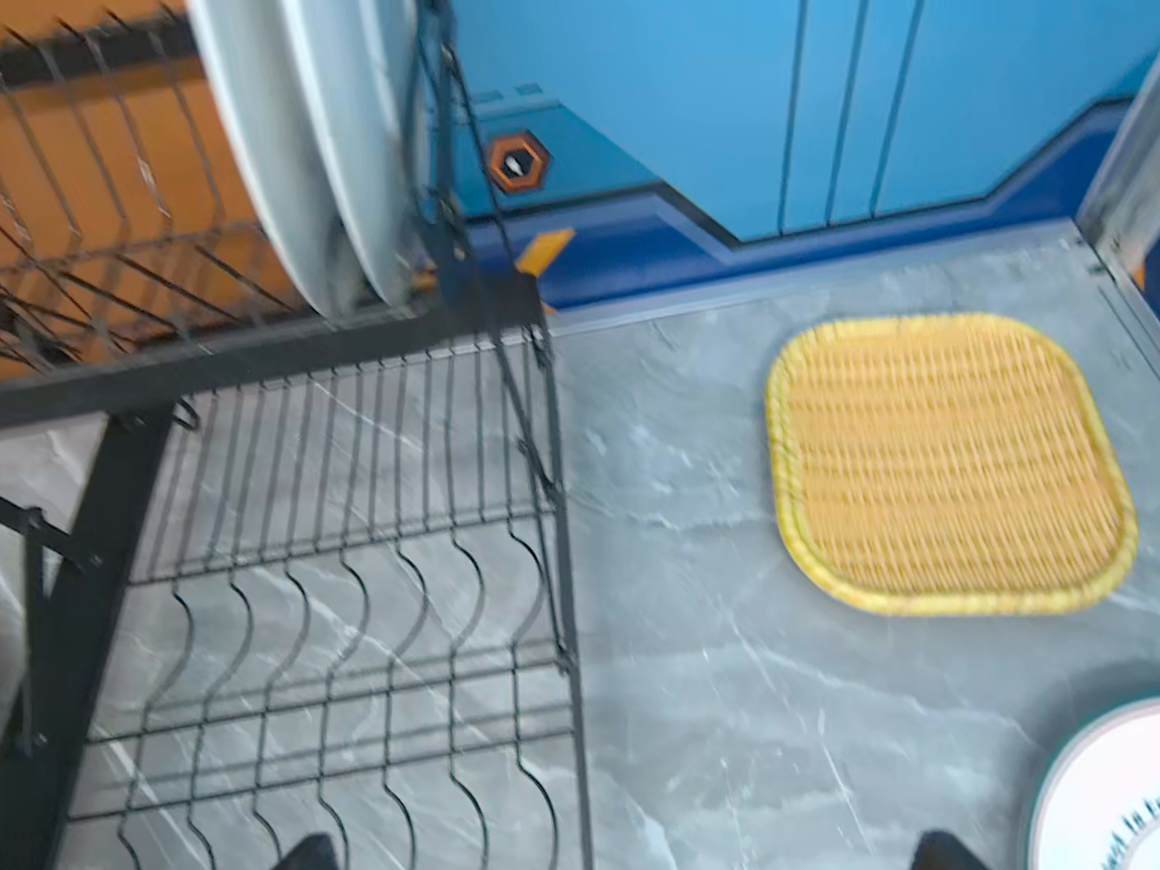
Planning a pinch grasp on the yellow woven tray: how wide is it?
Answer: 20.2 centimetres.
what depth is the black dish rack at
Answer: 43.4 centimetres.
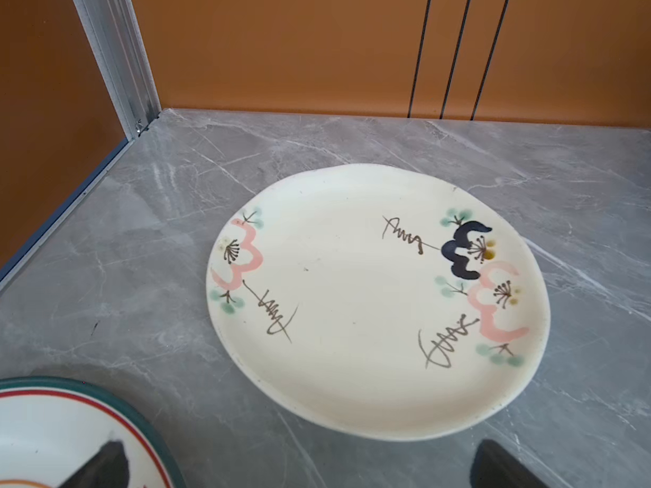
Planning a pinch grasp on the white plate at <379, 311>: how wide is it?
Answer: 18.8 centimetres.
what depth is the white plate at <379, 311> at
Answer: 21.1 centimetres.
